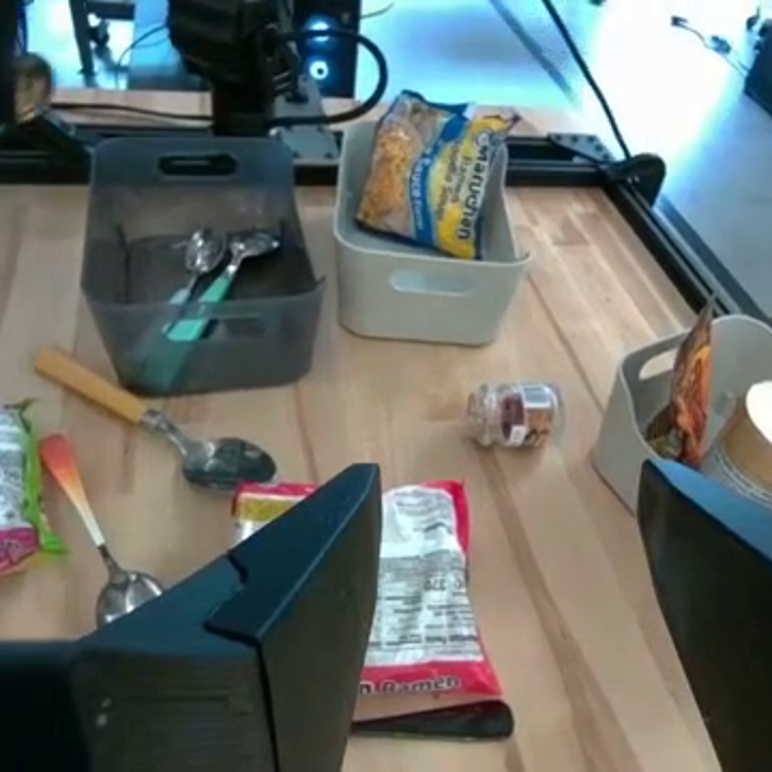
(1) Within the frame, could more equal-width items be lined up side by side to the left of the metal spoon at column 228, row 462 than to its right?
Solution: no
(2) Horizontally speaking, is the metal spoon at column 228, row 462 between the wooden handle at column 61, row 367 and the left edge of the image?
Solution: no
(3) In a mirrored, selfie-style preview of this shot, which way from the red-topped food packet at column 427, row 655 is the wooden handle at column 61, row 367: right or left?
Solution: right
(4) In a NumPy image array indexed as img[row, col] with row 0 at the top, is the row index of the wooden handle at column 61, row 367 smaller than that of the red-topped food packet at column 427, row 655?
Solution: yes
